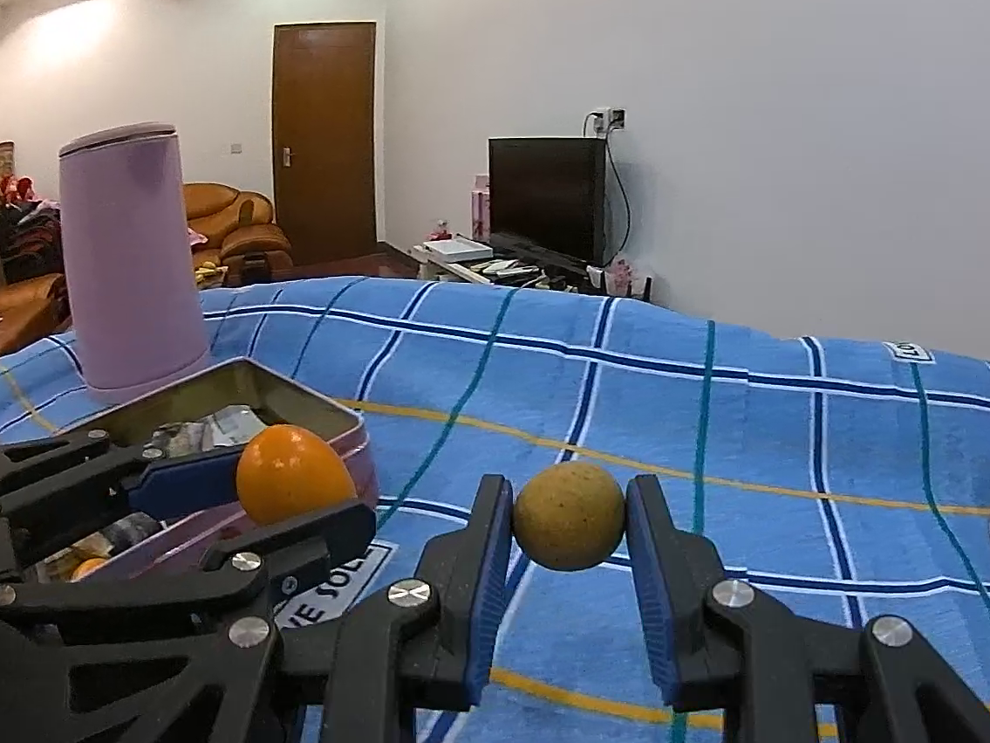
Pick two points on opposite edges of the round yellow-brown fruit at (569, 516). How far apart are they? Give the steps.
True size ≈ 2.5 cm
Endpoints: (569, 461), (569, 571)
Size in the image = 571 - 461 = 110 px
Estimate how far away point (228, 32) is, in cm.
301.4
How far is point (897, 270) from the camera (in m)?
1.071
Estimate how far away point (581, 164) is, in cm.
175.4
